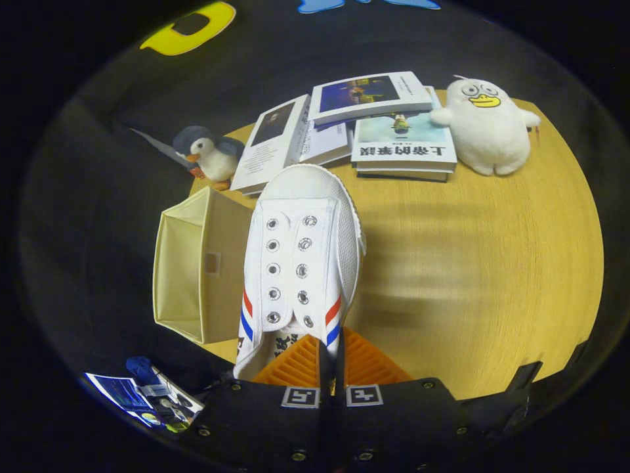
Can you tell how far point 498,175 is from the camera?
Looks like 28 centimetres.

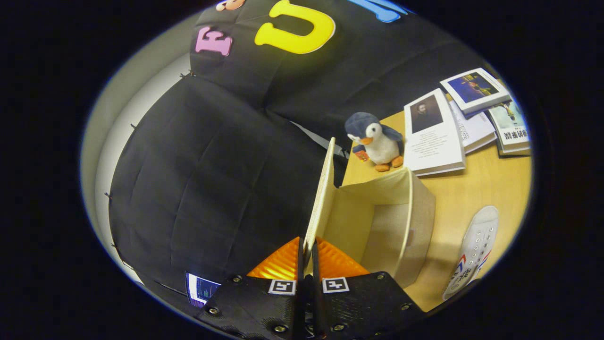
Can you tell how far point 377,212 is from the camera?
Looks like 42 centimetres.

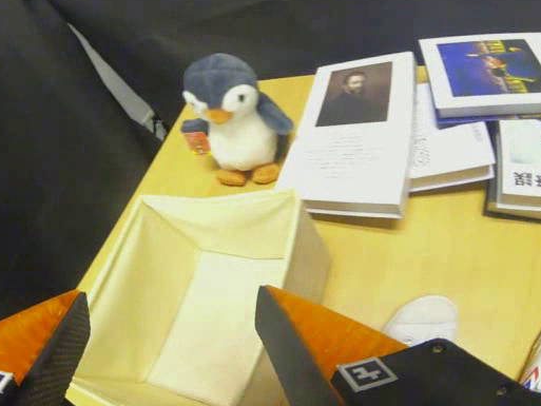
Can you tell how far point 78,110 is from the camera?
Looks like 86 centimetres.

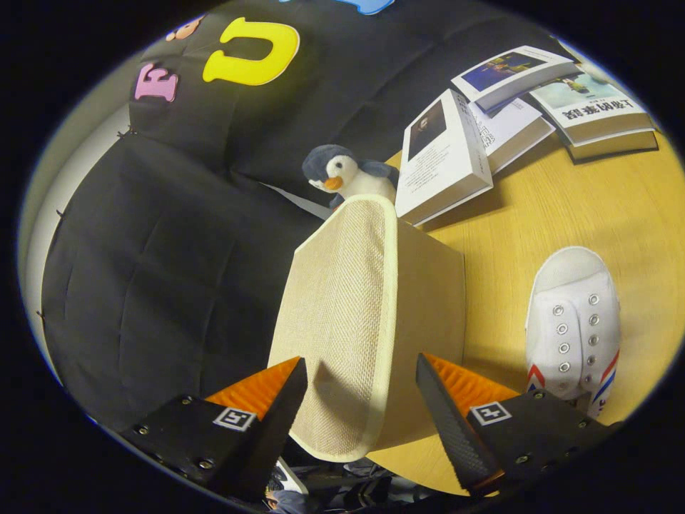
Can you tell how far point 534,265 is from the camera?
Looks like 19 centimetres.

